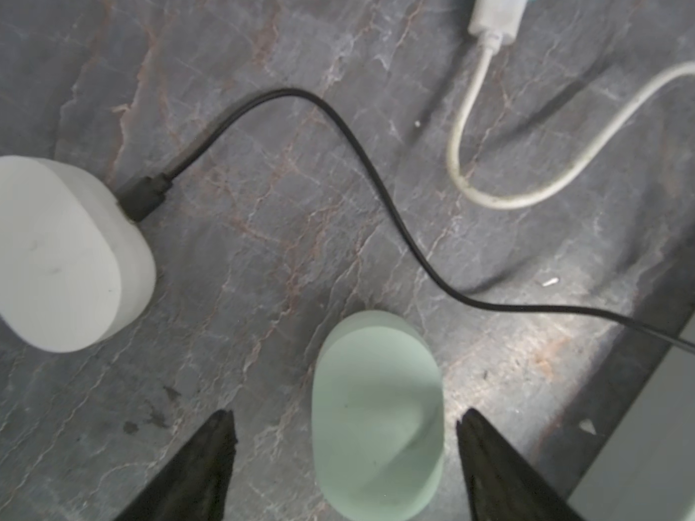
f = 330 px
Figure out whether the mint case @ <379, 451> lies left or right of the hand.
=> Going by the photo, right.
